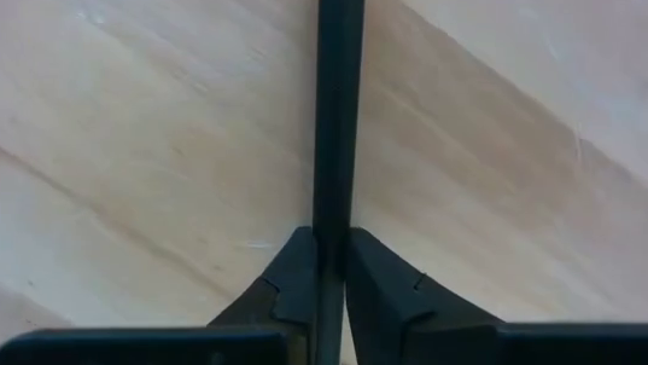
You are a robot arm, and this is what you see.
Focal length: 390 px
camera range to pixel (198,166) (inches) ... 4.0
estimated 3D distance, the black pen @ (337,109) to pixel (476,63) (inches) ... 1.3
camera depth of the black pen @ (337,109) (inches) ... 3.5
